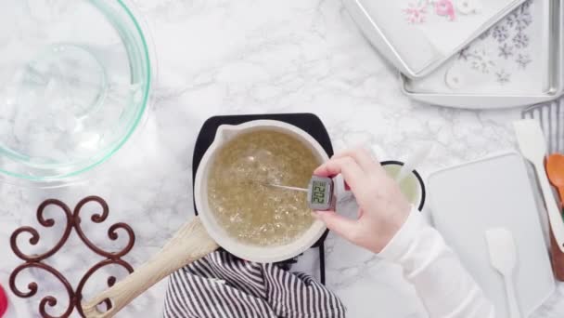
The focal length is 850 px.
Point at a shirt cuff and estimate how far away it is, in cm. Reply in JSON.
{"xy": [403, 236], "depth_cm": 112.4}
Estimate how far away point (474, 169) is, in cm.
131.8
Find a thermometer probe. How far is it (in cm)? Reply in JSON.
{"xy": [315, 192], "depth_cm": 112.8}
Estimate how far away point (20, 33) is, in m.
1.284
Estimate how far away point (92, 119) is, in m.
1.301
